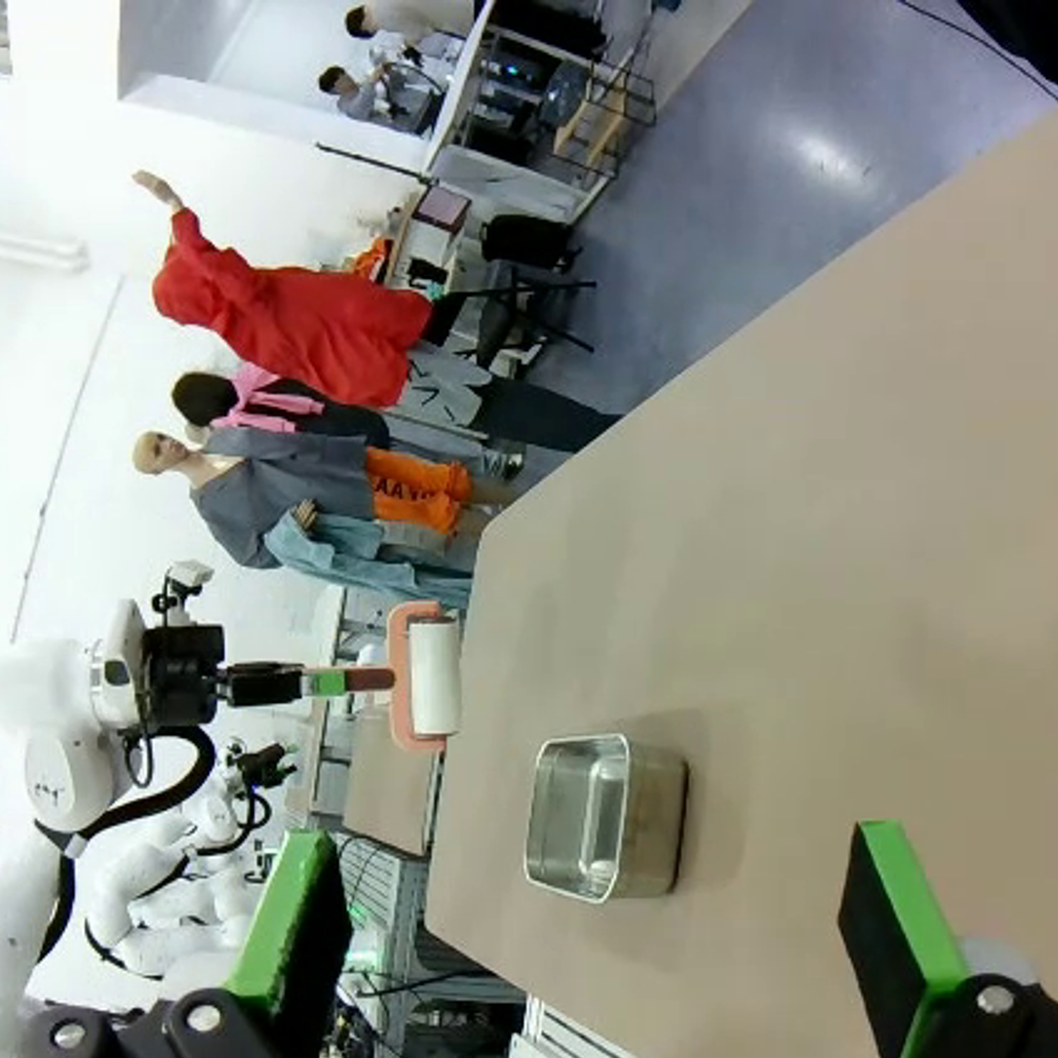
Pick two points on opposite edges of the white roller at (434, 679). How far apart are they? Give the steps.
Physical span ≈ 10.2 cm
Endpoints: (434, 620), (434, 734)
Span in pixels = 734 − 620 = 114 px
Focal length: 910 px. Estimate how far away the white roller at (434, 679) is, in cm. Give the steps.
Depth = focal length × physical span ÷ span in pixels = 910 × 10.2 ÷ 114 = 81.4 cm
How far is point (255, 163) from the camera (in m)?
3.858
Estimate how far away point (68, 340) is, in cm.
434.9
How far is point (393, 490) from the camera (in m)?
3.448
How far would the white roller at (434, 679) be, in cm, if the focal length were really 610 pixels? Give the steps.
Depth = focal length × physical span ÷ span in pixels = 610 × 10.2 ÷ 114 = 54.6 cm
